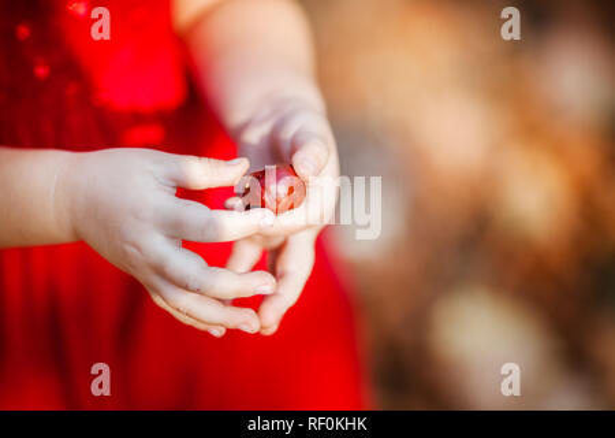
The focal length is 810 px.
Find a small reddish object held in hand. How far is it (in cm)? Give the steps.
Pixel: (272, 189)
Edges: (239, 190), (304, 188)
Apparent size = √((304 - 239)² + (190 - 188)²) = 65 px
Physical size ≈ 2.8 cm
Depth = focal length × physical size / apparent size = 810 × 2.8 / 65 = 34.9 cm
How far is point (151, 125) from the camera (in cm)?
42.6
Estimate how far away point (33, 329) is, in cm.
40.3
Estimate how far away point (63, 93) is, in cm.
41.1
